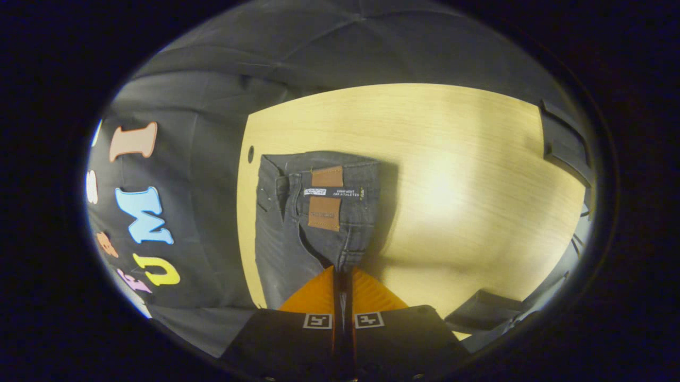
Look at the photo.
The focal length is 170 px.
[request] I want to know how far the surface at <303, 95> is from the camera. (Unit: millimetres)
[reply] 628 millimetres
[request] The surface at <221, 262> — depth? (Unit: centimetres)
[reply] 75.3 centimetres
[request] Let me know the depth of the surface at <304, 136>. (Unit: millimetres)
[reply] 254 millimetres
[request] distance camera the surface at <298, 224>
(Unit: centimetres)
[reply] 20.8 centimetres
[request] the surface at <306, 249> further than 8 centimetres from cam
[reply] yes
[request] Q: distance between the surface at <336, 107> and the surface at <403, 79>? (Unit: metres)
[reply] 0.372 metres
